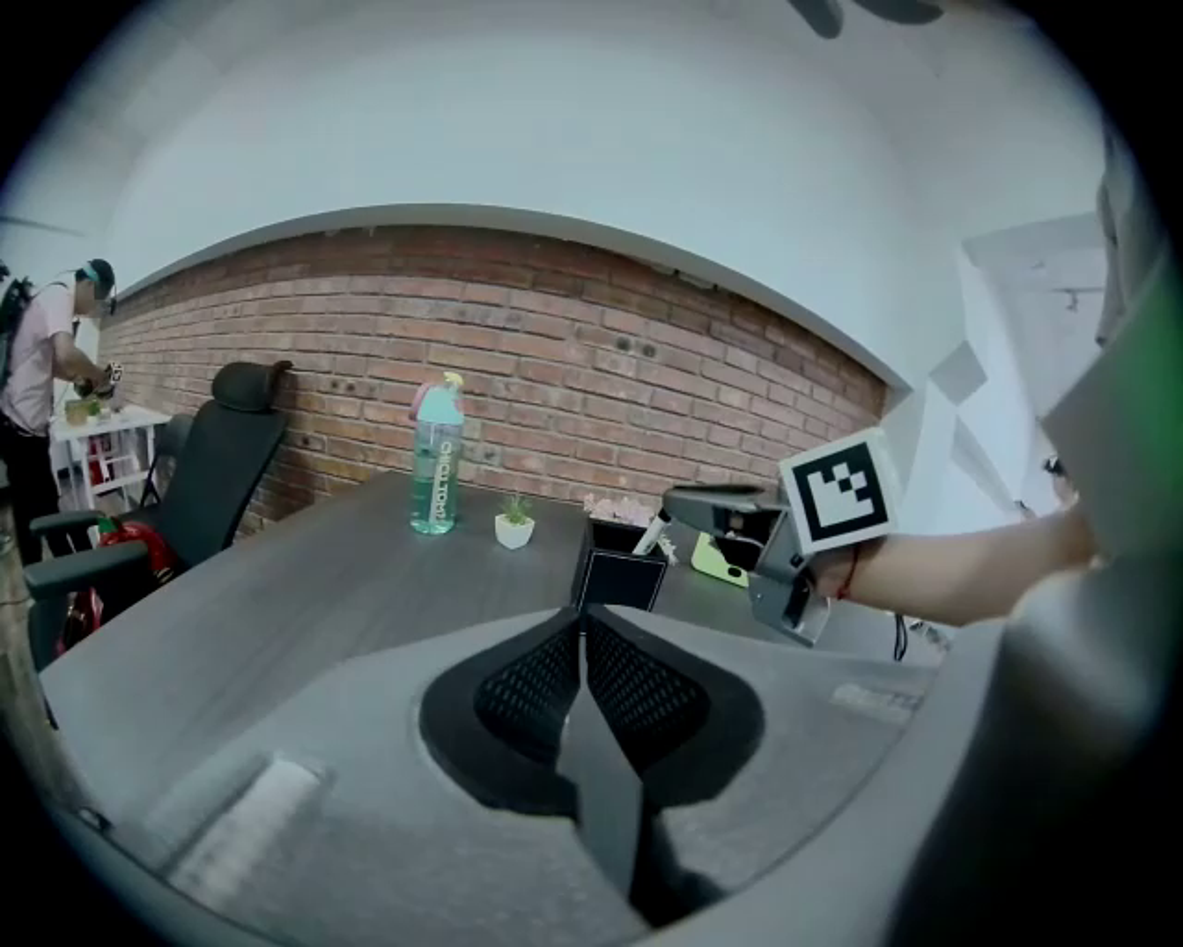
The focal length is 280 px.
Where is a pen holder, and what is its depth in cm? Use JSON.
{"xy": [610, 578], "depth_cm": 29.8}
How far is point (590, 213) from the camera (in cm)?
49.9
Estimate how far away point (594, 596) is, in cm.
30.3
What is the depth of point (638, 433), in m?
0.770
